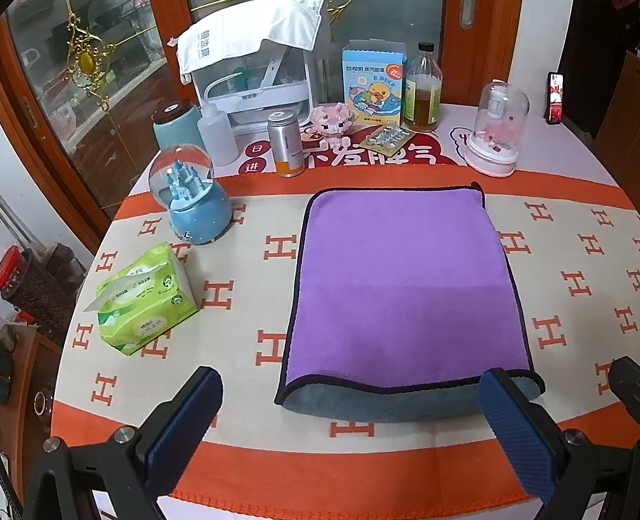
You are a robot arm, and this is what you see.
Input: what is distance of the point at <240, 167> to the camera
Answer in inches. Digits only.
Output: 22.5
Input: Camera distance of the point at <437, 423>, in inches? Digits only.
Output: 10.5
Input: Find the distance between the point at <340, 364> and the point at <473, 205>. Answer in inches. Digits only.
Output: 12.3
